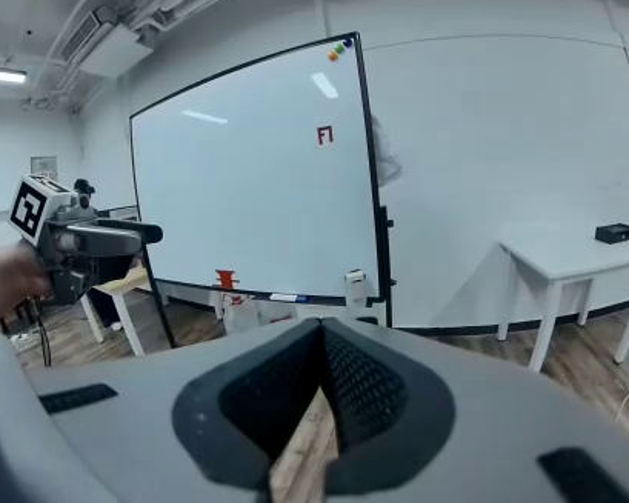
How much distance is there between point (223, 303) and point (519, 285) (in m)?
2.18

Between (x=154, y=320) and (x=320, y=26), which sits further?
(x=154, y=320)

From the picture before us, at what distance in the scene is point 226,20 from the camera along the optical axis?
142.2cm

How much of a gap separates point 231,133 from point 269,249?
47.2 centimetres

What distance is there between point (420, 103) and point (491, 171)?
0.67 meters

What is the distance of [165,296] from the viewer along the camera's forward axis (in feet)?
8.70

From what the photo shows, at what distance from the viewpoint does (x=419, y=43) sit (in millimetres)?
1115

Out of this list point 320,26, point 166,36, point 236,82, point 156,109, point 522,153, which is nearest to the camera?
point 236,82

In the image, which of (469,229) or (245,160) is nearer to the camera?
(245,160)

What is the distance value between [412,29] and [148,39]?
2570mm

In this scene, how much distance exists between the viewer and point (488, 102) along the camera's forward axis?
1.11 metres

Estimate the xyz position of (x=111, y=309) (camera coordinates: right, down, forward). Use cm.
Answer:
(-221.7, 73.3, 211.5)

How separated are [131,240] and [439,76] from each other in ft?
5.95

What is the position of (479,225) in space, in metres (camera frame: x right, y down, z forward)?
(1.135, -0.144, 1.397)

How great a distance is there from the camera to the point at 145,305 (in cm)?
261.4

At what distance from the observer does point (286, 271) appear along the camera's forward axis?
879mm

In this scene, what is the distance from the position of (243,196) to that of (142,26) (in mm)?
2421

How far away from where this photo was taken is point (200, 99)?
0.77 meters

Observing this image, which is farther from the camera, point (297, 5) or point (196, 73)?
point (196, 73)

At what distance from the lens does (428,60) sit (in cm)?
114.2

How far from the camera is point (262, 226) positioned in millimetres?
853

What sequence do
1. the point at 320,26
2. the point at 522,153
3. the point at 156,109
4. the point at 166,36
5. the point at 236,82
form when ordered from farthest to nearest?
the point at 166,36 > the point at 320,26 > the point at 522,153 > the point at 156,109 > the point at 236,82

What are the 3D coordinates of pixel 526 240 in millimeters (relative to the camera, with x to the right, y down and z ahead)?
(1436, -13, 1254)
